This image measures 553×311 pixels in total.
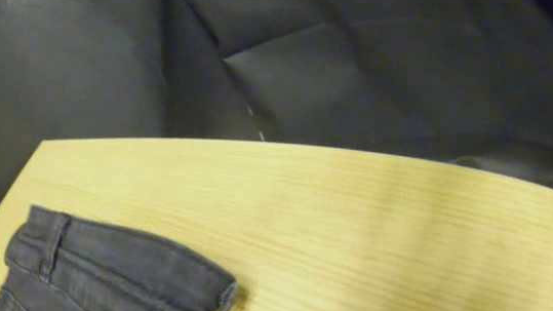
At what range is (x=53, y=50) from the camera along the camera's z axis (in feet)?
1.25

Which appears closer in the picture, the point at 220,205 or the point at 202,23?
the point at 220,205

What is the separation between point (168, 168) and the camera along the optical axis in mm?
211

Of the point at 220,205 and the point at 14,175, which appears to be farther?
the point at 14,175

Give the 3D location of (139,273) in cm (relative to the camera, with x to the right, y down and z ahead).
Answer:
(-6.3, 6.3, 13.5)

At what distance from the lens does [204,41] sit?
621 millimetres

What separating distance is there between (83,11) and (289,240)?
484mm

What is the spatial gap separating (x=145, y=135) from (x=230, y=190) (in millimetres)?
385

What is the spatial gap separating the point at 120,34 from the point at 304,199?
45.7 cm

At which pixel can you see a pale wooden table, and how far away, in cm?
(374, 265), 12.5 cm

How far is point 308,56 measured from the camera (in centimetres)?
67.7

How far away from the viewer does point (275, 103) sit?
75.3cm

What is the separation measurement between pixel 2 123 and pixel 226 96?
0.45 m

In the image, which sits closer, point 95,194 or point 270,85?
point 95,194

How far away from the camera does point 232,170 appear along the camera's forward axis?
18.6cm

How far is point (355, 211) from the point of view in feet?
0.47

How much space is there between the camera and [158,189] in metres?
0.20

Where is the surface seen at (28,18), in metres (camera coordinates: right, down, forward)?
(-0.308, -0.254, 0.342)
